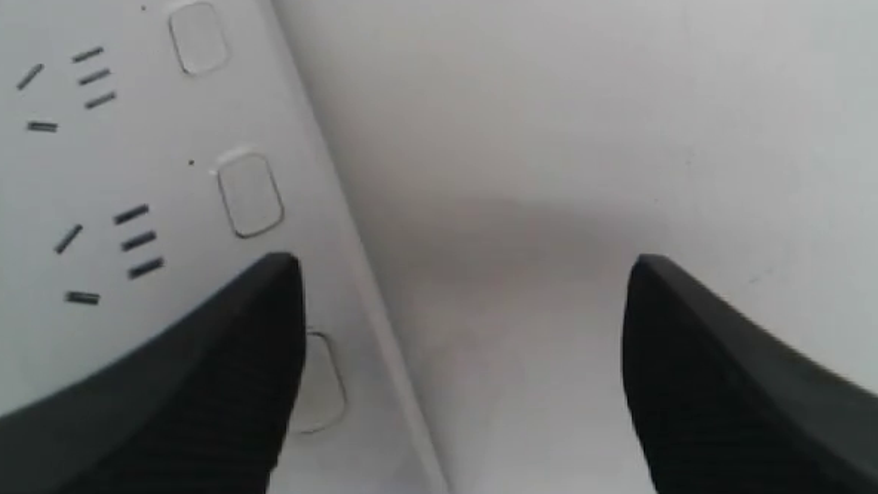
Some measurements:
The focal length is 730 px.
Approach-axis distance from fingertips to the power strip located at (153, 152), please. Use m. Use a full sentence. The forward offset of the power strip located at (153, 152) from the gripper's fingertips along the gripper's pointing direction is 0.05 m.
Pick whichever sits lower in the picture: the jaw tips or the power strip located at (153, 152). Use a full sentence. The jaw tips are lower in the picture.
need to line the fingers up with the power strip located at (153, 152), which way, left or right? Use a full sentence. Aligning the TCP with the power strip located at (153, 152) requires a shift to the left.
